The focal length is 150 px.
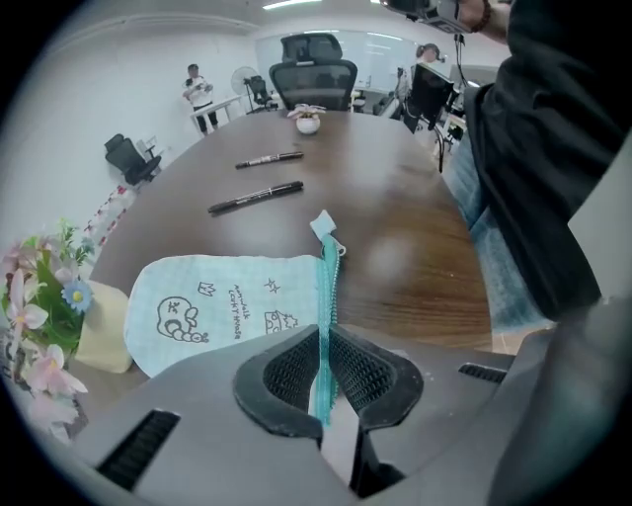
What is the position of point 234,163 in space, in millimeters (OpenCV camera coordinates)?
(-197, -202, 285)

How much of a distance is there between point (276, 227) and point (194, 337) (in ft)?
0.540

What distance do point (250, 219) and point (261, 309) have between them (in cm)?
13.4

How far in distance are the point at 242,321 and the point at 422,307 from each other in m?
0.194

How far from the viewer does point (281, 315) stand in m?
0.130

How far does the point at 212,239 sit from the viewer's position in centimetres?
18.7

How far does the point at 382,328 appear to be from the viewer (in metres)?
0.144

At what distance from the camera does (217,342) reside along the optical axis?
11.8 centimetres

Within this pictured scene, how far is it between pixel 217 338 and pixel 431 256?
0.898 feet

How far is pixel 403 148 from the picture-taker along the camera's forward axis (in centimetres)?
33.3

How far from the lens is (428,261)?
17.6 centimetres

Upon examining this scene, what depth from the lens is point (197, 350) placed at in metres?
0.112

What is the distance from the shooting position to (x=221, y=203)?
8.60 inches

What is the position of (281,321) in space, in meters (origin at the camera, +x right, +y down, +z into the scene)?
(-0.036, 0.064, 0.128)

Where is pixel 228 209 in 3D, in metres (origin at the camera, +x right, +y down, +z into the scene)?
(-0.151, -0.070, 0.217)

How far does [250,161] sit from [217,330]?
1.068 feet

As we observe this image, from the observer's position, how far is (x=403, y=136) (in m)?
0.387

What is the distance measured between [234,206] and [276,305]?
0.182 metres
